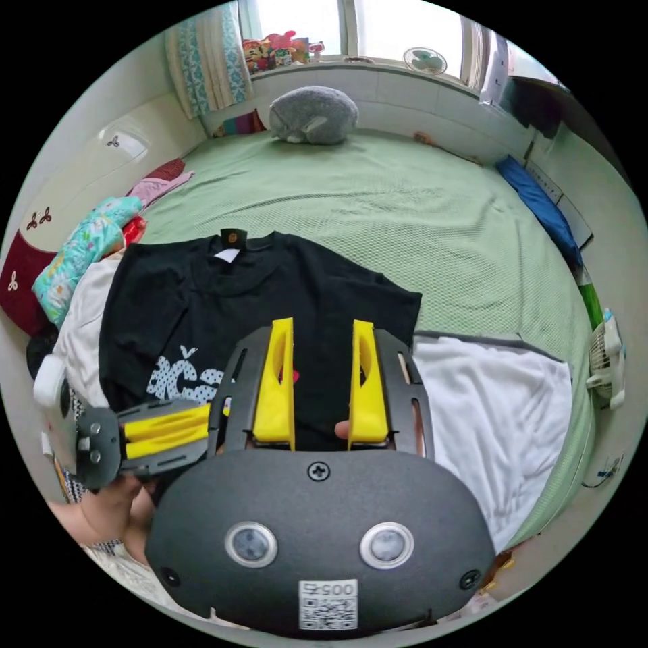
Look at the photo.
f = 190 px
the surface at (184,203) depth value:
50.3 cm
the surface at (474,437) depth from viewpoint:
14.7 cm
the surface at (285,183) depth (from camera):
47.7 cm
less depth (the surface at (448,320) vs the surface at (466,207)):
the surface at (448,320)
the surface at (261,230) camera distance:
38.3 cm
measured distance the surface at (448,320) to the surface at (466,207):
44.7 cm
